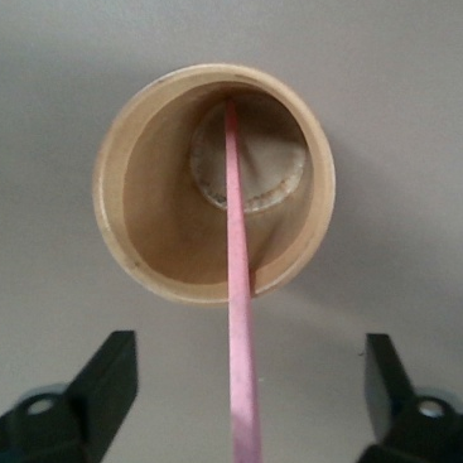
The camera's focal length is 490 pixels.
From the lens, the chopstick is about 15 centimeters away.
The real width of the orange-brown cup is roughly 8 centimeters.
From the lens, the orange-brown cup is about 18 centimeters away.
